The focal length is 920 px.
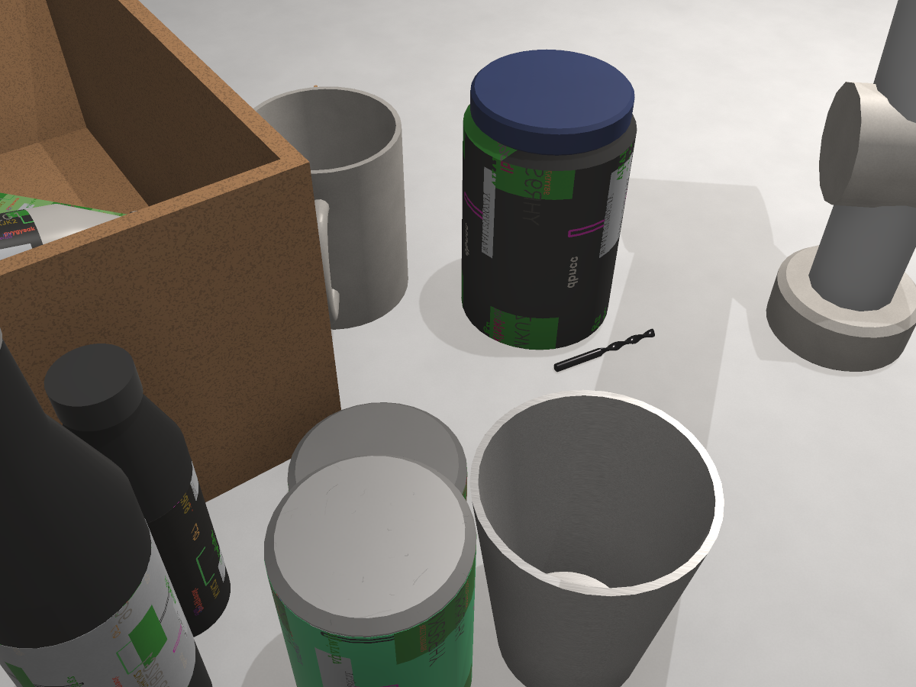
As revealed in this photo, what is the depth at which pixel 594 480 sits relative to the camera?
1.276 feet

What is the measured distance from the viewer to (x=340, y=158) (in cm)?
56.3

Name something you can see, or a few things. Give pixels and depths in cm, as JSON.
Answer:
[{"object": "can", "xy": [375, 575], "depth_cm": 30.5}, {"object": "cup", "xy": [588, 527], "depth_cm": 40.6}]

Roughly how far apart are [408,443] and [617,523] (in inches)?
4.21

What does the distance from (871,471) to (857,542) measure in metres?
0.05

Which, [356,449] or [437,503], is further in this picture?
[356,449]

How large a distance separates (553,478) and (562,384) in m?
0.14

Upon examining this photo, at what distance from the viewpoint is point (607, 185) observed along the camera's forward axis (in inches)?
18.08

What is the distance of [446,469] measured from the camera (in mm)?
430

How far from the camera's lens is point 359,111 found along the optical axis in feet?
1.76

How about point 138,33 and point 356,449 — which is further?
point 138,33

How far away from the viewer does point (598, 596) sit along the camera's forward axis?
300 mm

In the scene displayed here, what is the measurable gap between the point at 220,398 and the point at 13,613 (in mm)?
166

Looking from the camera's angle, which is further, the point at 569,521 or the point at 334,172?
the point at 334,172

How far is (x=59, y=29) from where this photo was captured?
63.1 centimetres

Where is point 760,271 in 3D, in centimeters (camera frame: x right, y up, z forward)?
(19.4, 4.6, 58.8)

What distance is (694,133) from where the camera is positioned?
0.70 meters

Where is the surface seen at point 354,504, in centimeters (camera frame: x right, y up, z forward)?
(-3.7, -5.7, 32.5)
